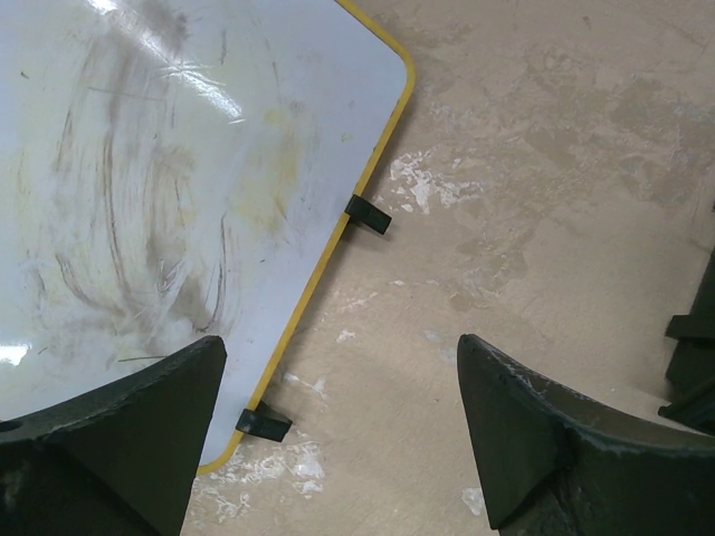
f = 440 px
* **range delta pixel <375, 235> minus pixel <188, 95>:** 7.0 cm
* **range delta pixel <239, 82> minus pixel <48, 171>:** 3.3 cm
* **range delta pixel <312, 40> minus pixel <60, 26>:** 5.2 cm
